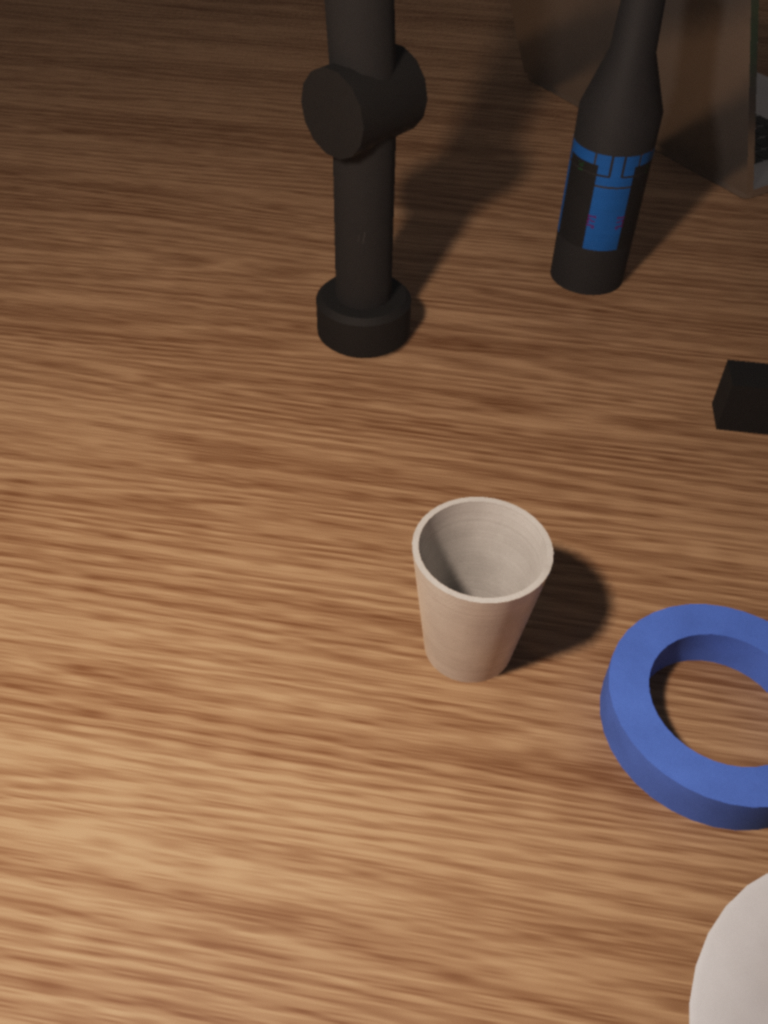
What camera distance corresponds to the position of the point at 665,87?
2.760 ft

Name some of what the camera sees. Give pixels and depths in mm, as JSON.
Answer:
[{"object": "cup", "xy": [477, 566], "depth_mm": 490}]

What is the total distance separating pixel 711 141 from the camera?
837mm

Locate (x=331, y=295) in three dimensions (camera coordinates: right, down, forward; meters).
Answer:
(-0.038, -0.158, 0.669)

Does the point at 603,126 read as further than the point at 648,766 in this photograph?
Yes

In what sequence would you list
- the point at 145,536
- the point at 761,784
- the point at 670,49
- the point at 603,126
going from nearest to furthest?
the point at 761,784
the point at 145,536
the point at 603,126
the point at 670,49

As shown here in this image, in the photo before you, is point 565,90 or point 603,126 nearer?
point 603,126

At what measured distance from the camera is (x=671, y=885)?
1.352 ft

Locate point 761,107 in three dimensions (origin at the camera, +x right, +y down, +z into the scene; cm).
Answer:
(39.9, -42.8, 96.8)

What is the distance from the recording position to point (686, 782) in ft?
1.380

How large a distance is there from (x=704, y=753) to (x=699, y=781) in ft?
0.130

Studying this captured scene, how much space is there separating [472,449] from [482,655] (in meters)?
0.188

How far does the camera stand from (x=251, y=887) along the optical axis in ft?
1.338

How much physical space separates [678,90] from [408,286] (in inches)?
12.95

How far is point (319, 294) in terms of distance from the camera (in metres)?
0.672

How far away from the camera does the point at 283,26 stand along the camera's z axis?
113.5 cm

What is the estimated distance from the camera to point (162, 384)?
2.130 ft

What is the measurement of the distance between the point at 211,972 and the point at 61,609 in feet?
0.713
